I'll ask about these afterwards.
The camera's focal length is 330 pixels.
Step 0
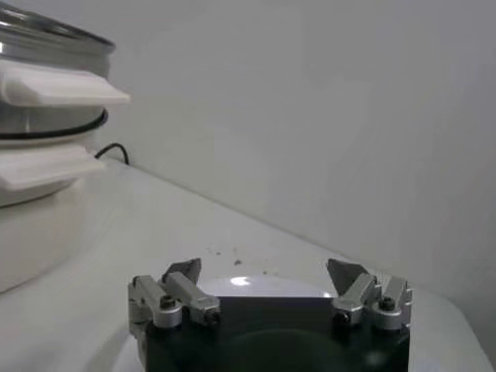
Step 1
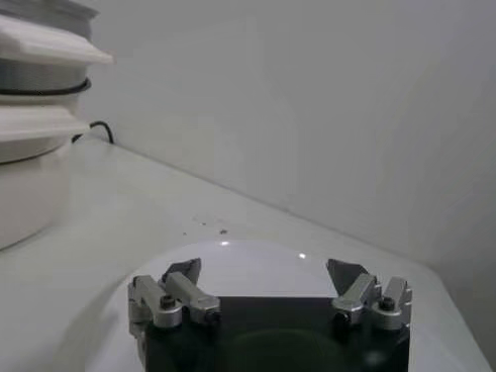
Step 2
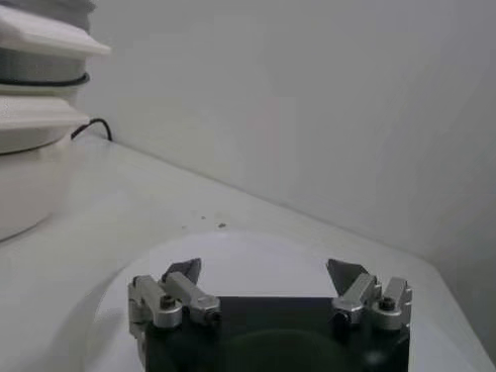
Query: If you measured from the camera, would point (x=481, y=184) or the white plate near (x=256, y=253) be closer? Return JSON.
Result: {"estimate": "white plate near (x=256, y=253)"}
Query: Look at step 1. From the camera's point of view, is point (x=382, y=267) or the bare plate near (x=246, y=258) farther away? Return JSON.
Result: {"estimate": "point (x=382, y=267)"}
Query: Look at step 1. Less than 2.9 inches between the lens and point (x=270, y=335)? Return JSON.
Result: {"estimate": false}
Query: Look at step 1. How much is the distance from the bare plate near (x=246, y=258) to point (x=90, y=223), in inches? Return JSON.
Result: {"estimate_in": 7.3}
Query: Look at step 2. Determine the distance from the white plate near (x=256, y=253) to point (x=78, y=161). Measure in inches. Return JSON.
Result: {"estimate_in": 12.9}
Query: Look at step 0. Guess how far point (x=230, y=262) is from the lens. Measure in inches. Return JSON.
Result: {"estimate_in": 17.3}
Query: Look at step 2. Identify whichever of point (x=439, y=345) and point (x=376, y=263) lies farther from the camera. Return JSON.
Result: {"estimate": "point (x=376, y=263)"}
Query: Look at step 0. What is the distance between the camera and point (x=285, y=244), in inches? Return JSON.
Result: {"estimate_in": 20.8}
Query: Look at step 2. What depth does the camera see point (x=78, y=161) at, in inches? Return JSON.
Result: {"estimate_in": 20.4}
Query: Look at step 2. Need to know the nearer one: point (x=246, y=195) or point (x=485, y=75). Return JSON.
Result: {"estimate": "point (x=485, y=75)"}
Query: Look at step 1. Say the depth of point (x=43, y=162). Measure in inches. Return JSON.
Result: {"estimate_in": 11.8}
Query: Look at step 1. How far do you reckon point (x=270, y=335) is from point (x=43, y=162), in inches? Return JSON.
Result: {"estimate_in": 10.6}
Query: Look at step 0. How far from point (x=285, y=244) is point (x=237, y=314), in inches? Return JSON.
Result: {"estimate_in": 15.1}
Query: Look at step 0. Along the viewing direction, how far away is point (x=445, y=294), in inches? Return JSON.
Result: {"estimate_in": 20.0}
